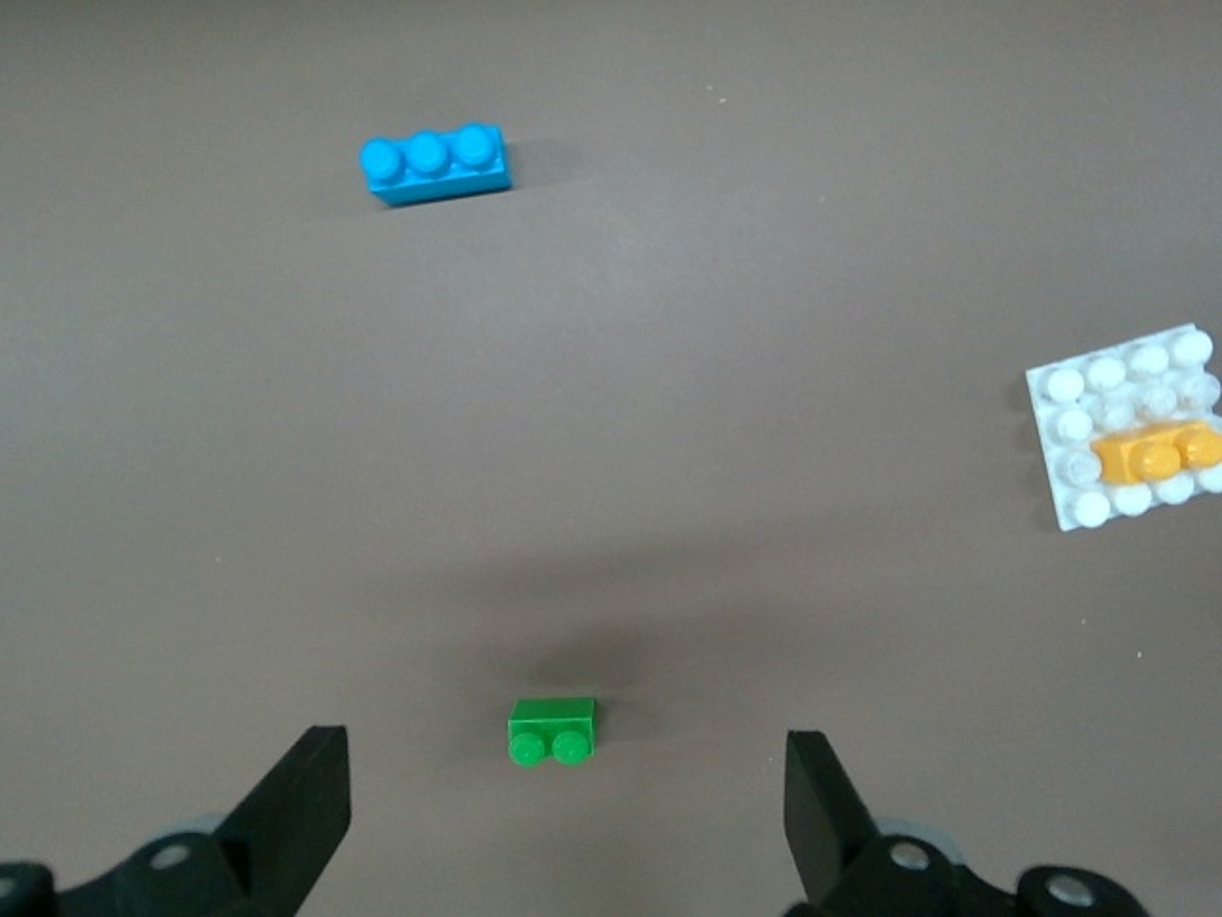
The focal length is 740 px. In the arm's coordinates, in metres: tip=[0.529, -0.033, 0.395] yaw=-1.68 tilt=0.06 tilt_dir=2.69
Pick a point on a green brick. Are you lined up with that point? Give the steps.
Green brick: at (554, 732)
Where the gripper would land: (614, 473)
Gap right in the image ≈ -0.047 m
Gap up in the image ≈ -0.186 m
Image right, in the arm's axes = (cos(yaw), sin(yaw)) = (cos(-1.68), sin(-1.68)) = (-0.109, -0.994)
Image up, in the arm's axes = (-sin(yaw), cos(yaw)) = (0.994, -0.109)
Move = gap right · image right + gap up · image up = -0.047 · (-0.109, -0.994) + (-0.186) · (0.994, -0.109) = (-0.180, 0.067) m
New position = tip + move = (0.529, -0.033) + (-0.180, 0.067) = (0.349, 0.034) m
Distance to move = √((-0.180)² + 0.067²) = 0.192 m
Lined up (within 0.02 m)? 0.192 ≥ 0.02, so no
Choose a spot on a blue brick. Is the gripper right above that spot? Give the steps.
Blue brick: at (434, 165)
Where the gripper would land: (614, 473)
Gap right in the image ≈ -0.115 m
Gap up in the image ≈ 0.218 m
Image right, in the arm's axes = (cos(yaw), sin(yaw)) = (cos(-1.68), sin(-1.68)) = (-0.109, -0.994)
Image up, in the arm's axes = (-sin(yaw), cos(yaw)) = (0.994, -0.109)
Move = gap right · image right + gap up · image up = -0.115 · (-0.109, -0.994) + 0.218 · (0.994, -0.109) = (0.229, 0.091) m
New position = tip + move = (0.529, -0.033) + (0.229, 0.091) = (0.758, 0.058) m
Distance to move = √(0.229² + 0.091²) = 0.246 m
Lined up (within 0.02 m)? 0.246 ≥ 0.02, so no
